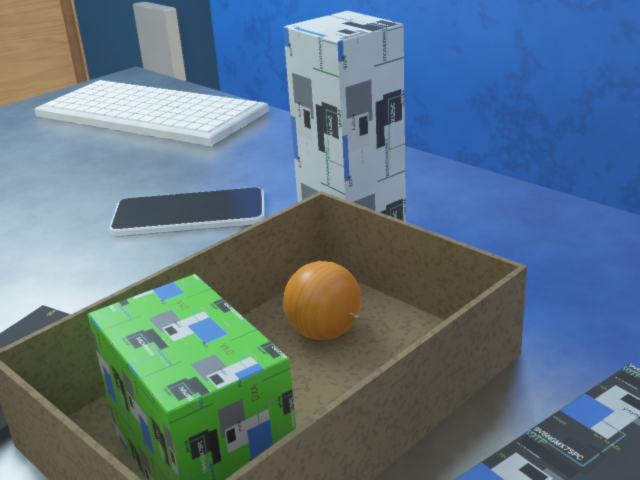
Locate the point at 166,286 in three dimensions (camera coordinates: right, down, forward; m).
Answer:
(-0.098, 0.030, 0.519)

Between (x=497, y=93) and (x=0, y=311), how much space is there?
66.1 centimetres

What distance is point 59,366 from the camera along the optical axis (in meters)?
0.55

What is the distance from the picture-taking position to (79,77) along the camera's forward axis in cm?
216.0

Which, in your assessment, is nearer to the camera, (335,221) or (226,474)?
(226,474)

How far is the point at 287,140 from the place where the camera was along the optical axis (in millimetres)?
999

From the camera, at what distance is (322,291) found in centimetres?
59.1

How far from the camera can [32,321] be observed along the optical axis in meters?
0.61

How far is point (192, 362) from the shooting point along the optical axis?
0.45 metres

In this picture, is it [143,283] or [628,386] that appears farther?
[143,283]

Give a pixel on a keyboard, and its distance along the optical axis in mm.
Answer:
(154, 112), 1068 mm

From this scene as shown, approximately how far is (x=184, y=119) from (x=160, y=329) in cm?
60.3

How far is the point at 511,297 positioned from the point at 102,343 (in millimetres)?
273

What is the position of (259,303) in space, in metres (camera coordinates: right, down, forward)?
(-0.050, 0.052, 0.671)

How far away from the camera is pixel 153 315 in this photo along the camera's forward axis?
490mm

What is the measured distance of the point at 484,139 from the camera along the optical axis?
1091 mm

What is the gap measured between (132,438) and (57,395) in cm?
8.2

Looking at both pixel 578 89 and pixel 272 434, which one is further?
pixel 578 89
